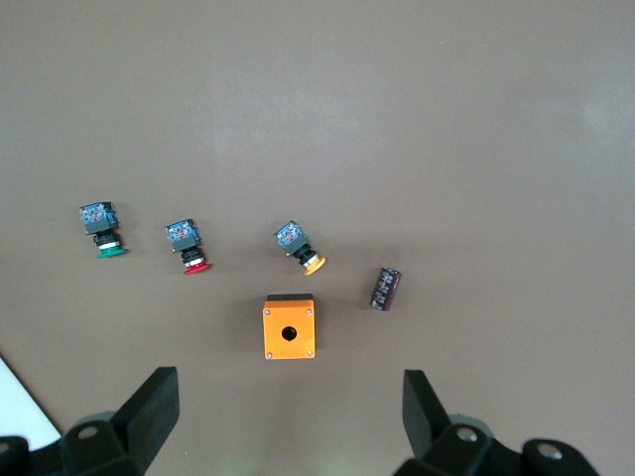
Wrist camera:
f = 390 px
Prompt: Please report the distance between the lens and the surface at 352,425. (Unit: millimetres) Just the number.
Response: 647

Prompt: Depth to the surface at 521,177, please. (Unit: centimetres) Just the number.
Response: 58.2

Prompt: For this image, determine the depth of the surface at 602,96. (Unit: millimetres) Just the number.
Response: 565

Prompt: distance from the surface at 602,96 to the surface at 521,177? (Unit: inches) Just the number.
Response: 6.4

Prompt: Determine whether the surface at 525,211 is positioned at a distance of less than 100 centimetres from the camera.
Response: yes

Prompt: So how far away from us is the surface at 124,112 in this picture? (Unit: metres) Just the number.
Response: 0.546

